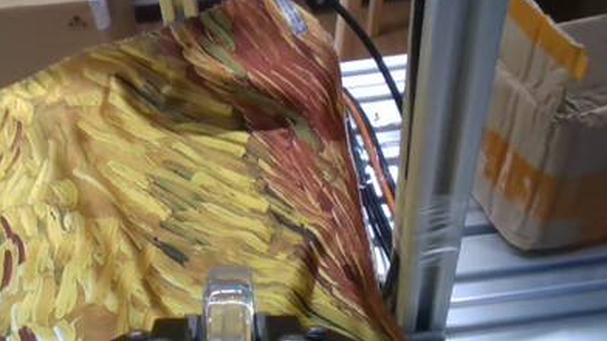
### how far the point at 332,253 from the point at 157,230
Report lengths in metres. A rough figure will do.
0.14

### What is the depth value of the point at 157,230? Report lengths in metres. A rough figure will do.
0.55

### what depth is the point at 99,70 at
Report lengths in metres. A rough figure will do.
0.67

### Depth order question: does the point at 113,303 come after the point at 185,152 going away from the camera? Reply YES or NO.
NO

### does the point at 465,248 exceed 0.2 m in distance from the camera
Reply YES or NO.
YES

### How far does the point at 99,70 sit from the point at 185,152? Report lengths in metres. A rough figure will do.
0.14

